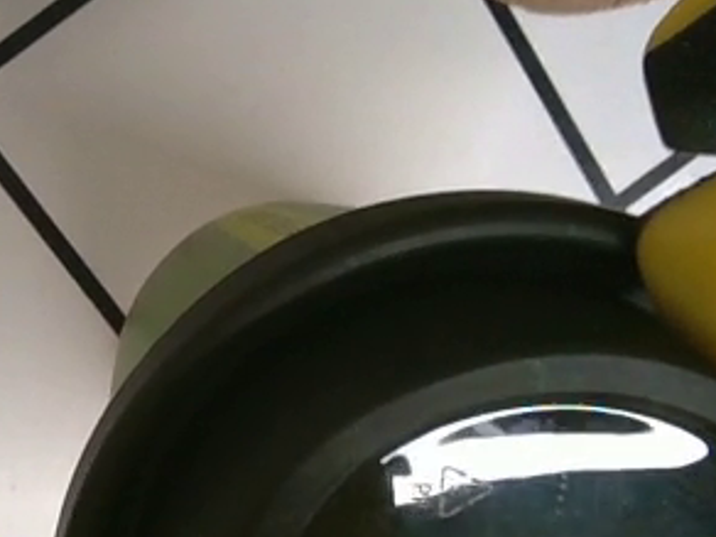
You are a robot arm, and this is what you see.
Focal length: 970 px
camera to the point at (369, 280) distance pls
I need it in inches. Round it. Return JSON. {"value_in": 3}
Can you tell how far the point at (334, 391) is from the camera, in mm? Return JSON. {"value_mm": 82}
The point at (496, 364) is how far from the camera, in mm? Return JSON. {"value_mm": 80}
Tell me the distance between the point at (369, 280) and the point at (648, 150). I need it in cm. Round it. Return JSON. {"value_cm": 15}
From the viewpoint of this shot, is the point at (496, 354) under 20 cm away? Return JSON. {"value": true}
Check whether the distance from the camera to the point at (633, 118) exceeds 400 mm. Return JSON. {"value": false}
